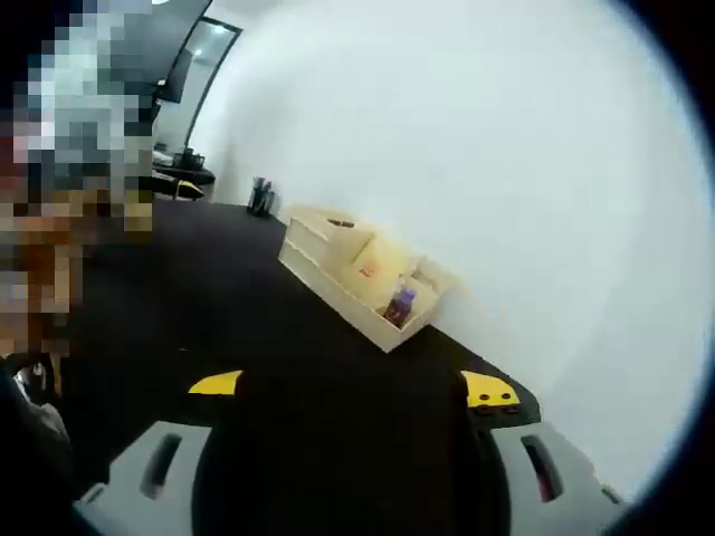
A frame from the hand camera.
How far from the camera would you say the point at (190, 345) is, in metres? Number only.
0.233
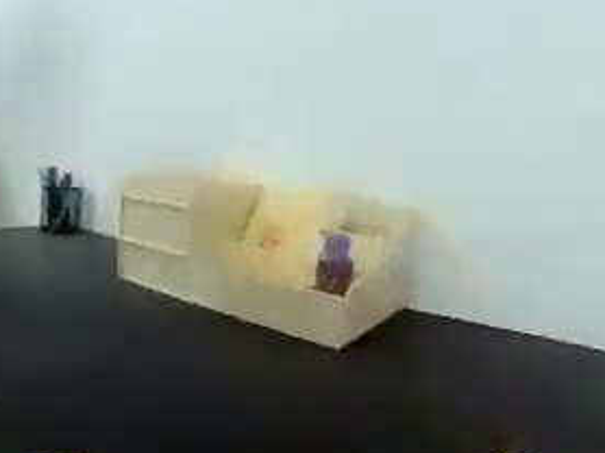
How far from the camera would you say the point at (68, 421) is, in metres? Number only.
0.248
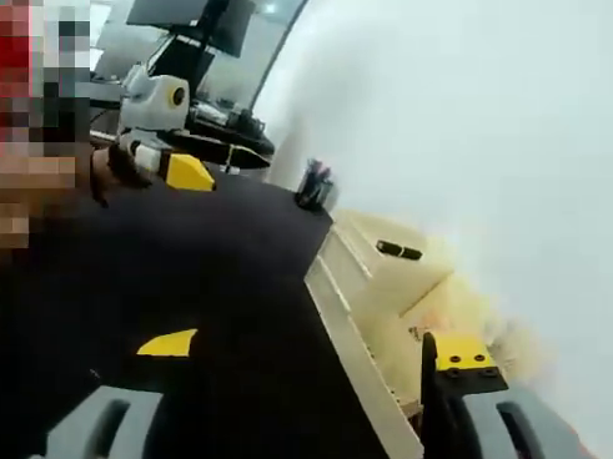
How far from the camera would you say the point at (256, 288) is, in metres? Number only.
0.388
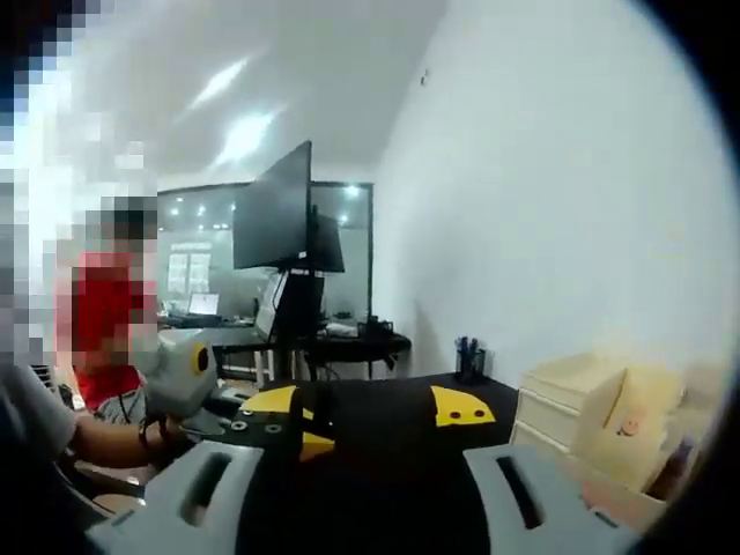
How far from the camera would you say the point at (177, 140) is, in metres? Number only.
1.588
